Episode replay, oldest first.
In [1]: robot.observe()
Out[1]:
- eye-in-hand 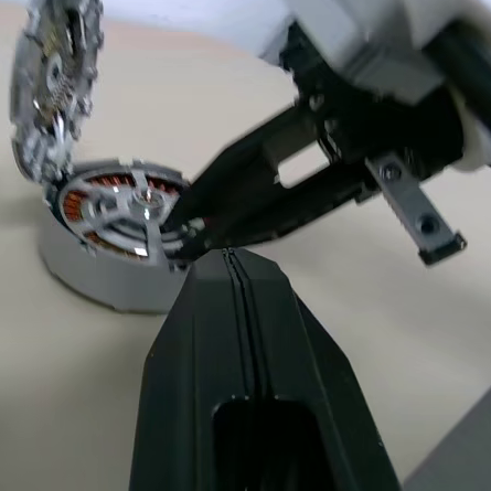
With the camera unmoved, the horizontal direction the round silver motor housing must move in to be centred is right.
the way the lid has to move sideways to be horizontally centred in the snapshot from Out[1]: right.
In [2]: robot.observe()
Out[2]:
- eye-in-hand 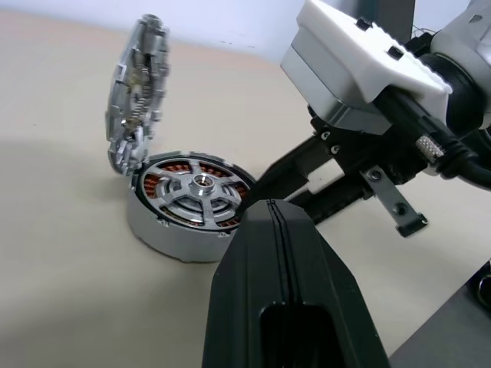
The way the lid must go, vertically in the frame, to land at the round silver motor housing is down.
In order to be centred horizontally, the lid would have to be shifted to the right.
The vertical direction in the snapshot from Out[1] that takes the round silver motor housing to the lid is up.
